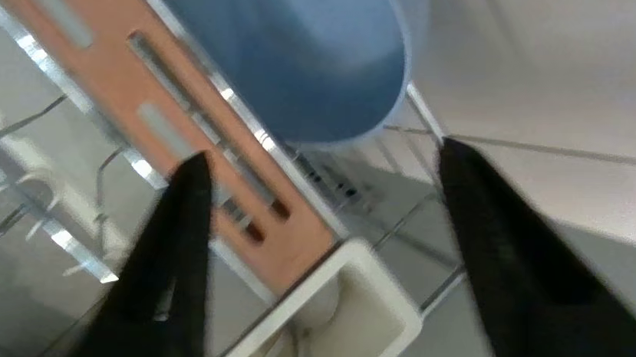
Q1. Estimate depth: the surface at (580, 24).
[A] 0.301 m [B] 0.554 m
A1. [A]

Q2. Estimate depth: the strip near (120, 76).
[A] 0.208 m [B] 0.136 m
A2. [A]

Q3. Estimate depth: the surface at (36, 174).
[A] 0.865 m [B] 0.271 m [C] 0.151 m [D] 0.484 m
A3. [B]

Q4. Estimate depth: the surface at (44, 270).
[A] 0.743 m [B] 1.245 m [C] 0.443 m
A4. [A]

Q5. Estimate depth: the surface at (363, 97).
[A] 0.250 m [B] 0.069 m [C] 0.131 m
A5. [A]

Q6. Estimate depth: the surface at (296, 67).
[A] 0.172 m [B] 0.671 m [C] 0.426 m [D] 0.271 m
A6. [D]

Q7. What's the distance from my viewpoint to the surface at (364, 99)?
[A] 0.385 m [B] 0.160 m [C] 0.248 m [D] 0.103 m
A7. [C]

